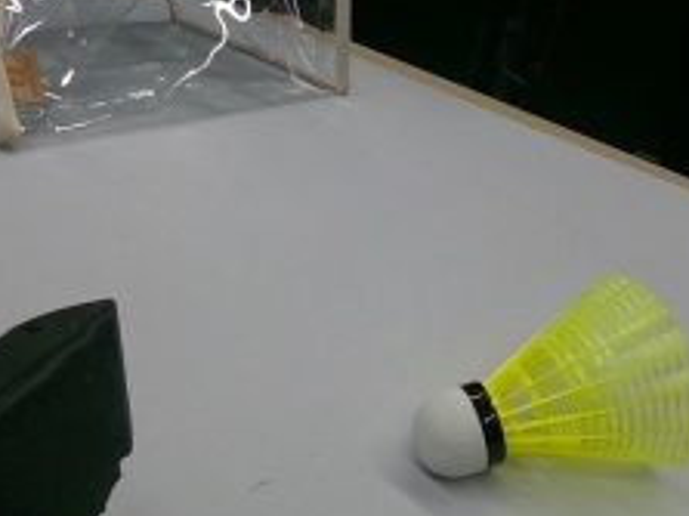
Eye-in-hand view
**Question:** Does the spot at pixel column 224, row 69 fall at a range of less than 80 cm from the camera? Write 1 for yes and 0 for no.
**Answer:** 1

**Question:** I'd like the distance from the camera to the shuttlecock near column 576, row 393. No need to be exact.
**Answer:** Close to 19 cm.

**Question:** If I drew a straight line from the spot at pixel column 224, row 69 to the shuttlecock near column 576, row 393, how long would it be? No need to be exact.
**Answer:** I'd say 40 cm.

